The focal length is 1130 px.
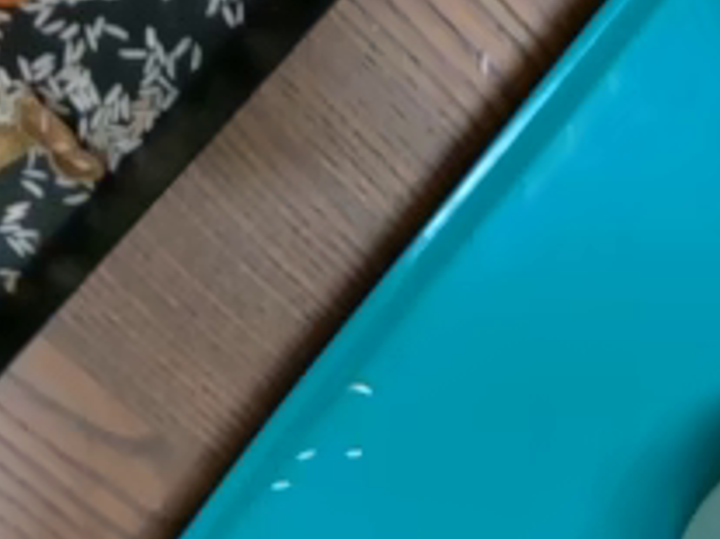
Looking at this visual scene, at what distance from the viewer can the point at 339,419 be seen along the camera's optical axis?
1.089ft

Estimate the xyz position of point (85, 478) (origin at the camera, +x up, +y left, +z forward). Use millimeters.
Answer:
(-62, 82, 333)

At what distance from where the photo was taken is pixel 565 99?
0.308 metres

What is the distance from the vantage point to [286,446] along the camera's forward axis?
331mm

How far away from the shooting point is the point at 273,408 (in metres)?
0.333

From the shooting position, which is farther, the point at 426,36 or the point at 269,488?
the point at 269,488

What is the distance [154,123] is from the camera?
11.79 inches

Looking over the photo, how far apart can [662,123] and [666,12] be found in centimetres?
3.0

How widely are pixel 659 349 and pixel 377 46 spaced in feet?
0.400

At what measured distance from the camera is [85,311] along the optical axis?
1.040 ft

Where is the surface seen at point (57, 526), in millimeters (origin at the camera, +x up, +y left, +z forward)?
(-78, 91, 336)

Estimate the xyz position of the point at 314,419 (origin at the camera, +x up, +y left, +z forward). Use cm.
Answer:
(-4.4, 1.3, 33.0)

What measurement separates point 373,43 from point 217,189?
0.058 m

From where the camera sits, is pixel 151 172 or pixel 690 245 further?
pixel 690 245

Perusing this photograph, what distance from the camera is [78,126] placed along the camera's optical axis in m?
0.298

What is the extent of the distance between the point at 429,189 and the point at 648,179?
62 millimetres

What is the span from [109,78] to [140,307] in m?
0.066

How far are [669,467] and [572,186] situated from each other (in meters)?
0.096

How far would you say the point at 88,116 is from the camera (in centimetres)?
29.7

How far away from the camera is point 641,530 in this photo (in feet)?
1.163
